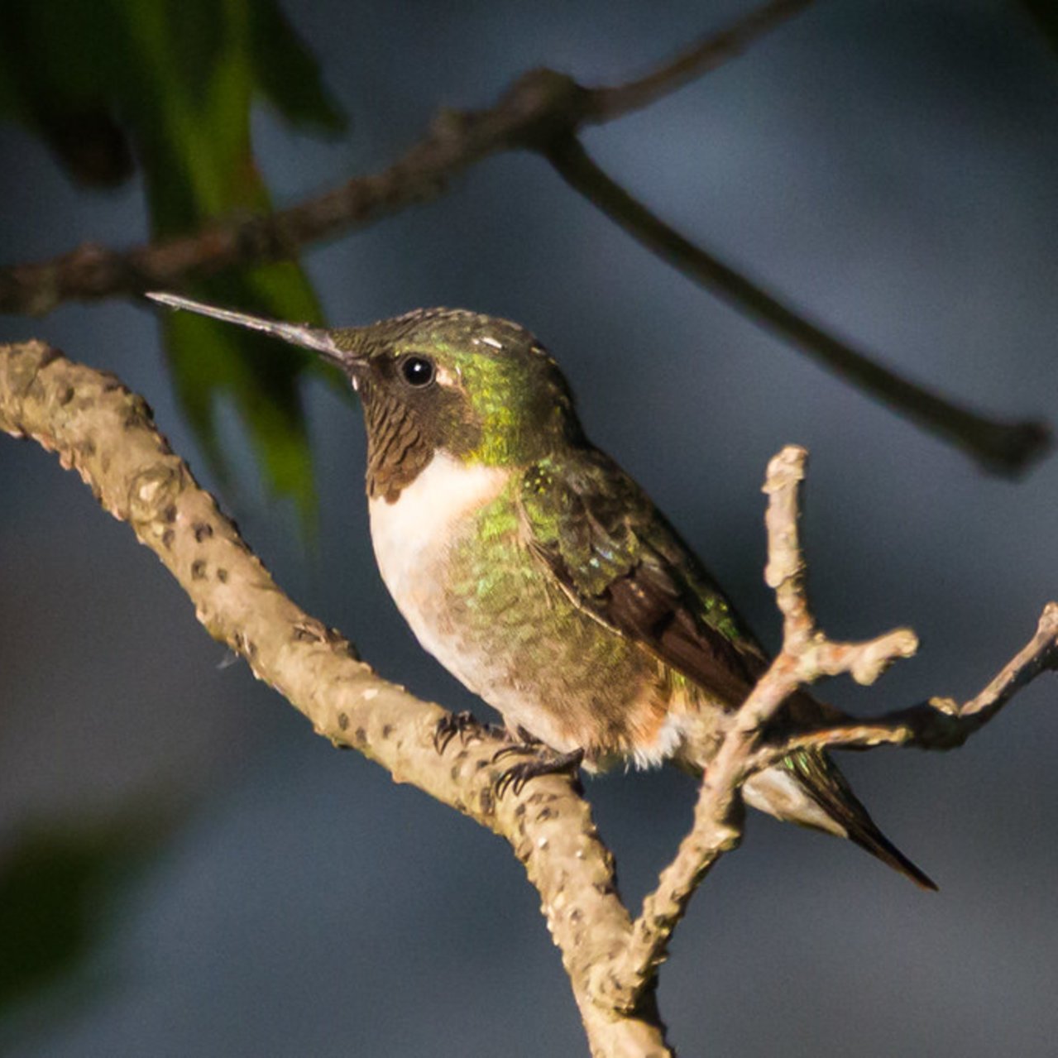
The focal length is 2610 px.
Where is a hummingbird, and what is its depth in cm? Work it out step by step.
Position in the image: (555, 567)
Edges: (174, 294), (923, 885)
Span in the image = √((923 - 174)² + (885 - 294)²) = 954 px
Physical span ≈ 8.0 cm
Depth = focal length × physical span / span in the image = 2610 × 8.0 / 954 = 21.9 cm
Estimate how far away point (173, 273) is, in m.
0.197
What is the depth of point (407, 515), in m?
0.220
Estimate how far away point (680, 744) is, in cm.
22.3
